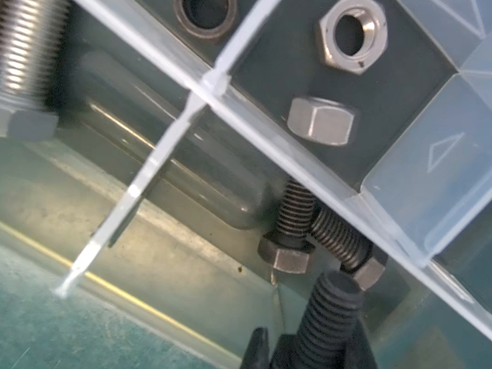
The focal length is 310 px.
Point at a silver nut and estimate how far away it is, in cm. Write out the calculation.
Pixel: (357, 7)
Edges: (328, 11), (377, 58)
Size in the image = sqrt((377 - 328)^2 + (58 - 11)^2) = 68 px
Physical size: about 2.3 cm
Depth = focal length * physical size / size in the image = 310 * 2.3 / 68 = 10.5 cm
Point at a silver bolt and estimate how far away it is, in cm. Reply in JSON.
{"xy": [7, 111], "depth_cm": 9.2}
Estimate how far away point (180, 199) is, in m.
0.129
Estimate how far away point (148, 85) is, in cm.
11.5
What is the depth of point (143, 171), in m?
0.077
